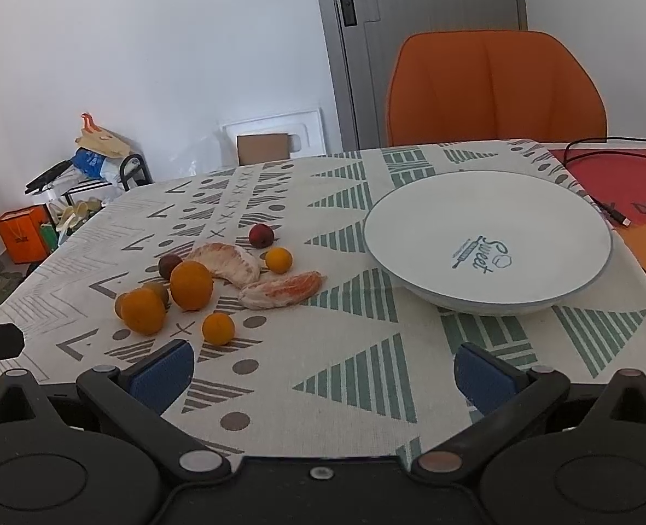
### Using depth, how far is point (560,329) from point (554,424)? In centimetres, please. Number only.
20.2

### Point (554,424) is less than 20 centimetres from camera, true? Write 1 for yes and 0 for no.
1

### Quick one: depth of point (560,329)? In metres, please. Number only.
0.245

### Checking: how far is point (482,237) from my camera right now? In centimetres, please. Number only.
34.5

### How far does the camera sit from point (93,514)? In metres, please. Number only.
0.041

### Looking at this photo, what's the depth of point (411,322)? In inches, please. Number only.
11.1

